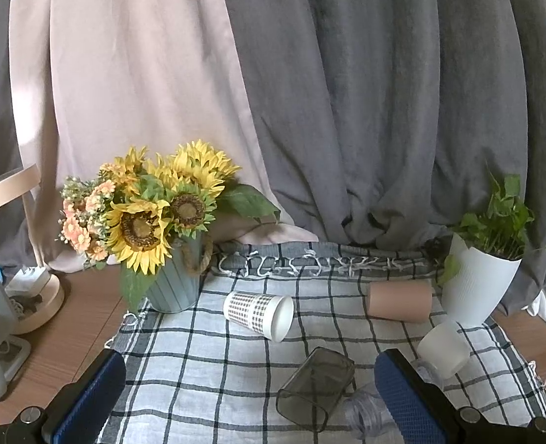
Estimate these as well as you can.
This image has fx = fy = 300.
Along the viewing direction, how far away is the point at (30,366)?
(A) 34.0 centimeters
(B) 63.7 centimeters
(A) 34.0 centimeters
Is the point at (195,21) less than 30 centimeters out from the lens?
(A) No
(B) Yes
(A) No
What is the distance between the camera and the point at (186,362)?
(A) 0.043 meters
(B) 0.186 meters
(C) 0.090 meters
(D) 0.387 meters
(D) 0.387 meters
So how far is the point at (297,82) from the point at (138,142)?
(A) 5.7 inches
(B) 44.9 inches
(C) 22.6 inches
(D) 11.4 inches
(D) 11.4 inches
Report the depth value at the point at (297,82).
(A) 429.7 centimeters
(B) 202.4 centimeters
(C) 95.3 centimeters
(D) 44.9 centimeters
(D) 44.9 centimeters
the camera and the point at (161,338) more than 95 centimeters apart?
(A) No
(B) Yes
(A) No
